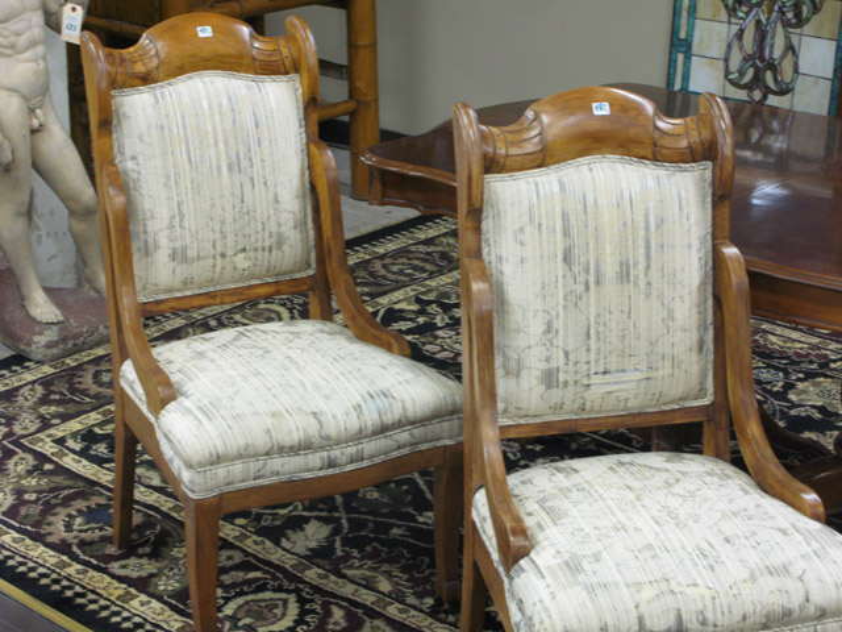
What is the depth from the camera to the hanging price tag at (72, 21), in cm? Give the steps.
Edges: (74, 3), (68, 42)
Actual size across the view ≈ 11.7 cm
Size in the image = √((74 − 68)² + (42 − 3)²) = 39 px
Focal length ≈ 1160 px
Distance from the camera = focal length × actual size / size in the image = 1160 × 11.7 / 39 = 348.0 cm
